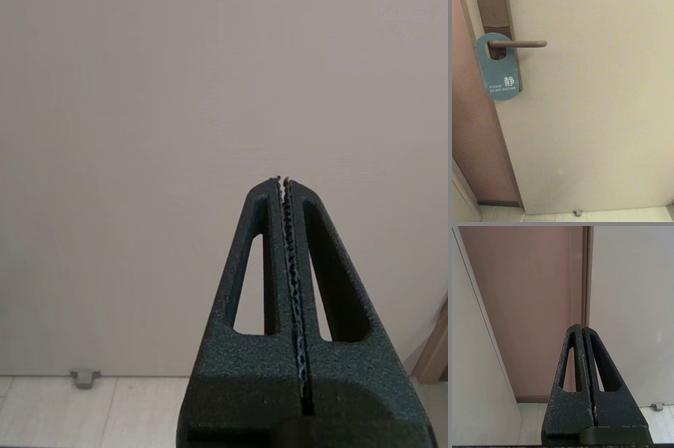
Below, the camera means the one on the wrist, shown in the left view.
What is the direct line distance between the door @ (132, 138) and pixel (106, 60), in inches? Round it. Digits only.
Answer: 4
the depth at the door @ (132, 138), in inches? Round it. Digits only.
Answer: 21
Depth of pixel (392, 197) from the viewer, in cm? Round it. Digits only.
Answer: 58
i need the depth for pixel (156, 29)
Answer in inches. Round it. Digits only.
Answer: 18
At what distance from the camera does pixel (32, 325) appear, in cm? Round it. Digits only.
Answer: 76
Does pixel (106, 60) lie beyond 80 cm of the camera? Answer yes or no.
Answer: no
